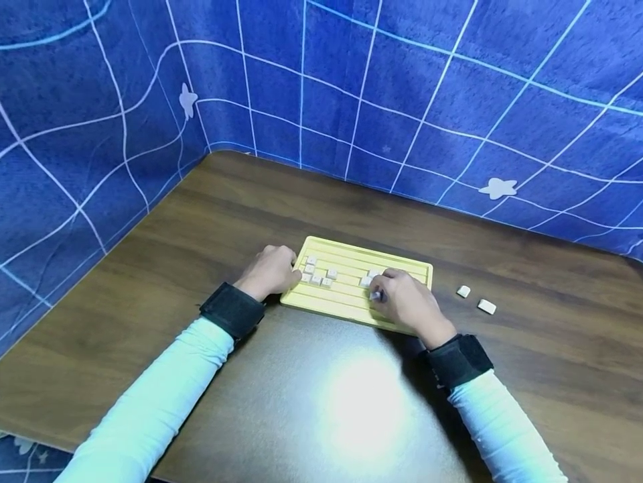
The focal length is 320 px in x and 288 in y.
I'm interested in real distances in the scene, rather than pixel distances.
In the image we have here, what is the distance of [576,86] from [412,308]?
36.3cm

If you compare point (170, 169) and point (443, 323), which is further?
point (170, 169)

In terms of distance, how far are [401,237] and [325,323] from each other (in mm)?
239

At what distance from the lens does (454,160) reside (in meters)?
0.524

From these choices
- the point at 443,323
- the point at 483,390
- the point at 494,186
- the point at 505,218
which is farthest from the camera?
the point at 505,218

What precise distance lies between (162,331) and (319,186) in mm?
407

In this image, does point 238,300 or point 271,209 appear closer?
point 238,300

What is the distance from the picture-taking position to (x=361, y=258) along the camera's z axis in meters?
0.563

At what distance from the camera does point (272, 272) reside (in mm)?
442

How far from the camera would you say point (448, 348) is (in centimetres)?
37.1

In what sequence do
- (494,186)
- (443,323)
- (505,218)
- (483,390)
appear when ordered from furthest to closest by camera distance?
(505,218)
(494,186)
(443,323)
(483,390)

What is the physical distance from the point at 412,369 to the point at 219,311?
0.289 meters

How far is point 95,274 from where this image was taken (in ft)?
1.768

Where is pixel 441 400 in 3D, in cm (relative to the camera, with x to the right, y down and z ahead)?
(17.1, 25.1, 43.7)

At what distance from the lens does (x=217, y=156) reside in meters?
0.750

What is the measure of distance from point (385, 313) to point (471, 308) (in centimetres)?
17.8

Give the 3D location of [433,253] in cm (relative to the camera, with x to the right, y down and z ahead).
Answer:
(21.2, 2.5, 58.5)

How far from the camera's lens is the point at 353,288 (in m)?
0.528

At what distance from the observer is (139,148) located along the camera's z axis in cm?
49.5

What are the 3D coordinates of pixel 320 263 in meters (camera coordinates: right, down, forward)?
(-0.001, 0.042, 0.548)

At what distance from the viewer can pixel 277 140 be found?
2.197 ft

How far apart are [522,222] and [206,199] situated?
0.636m
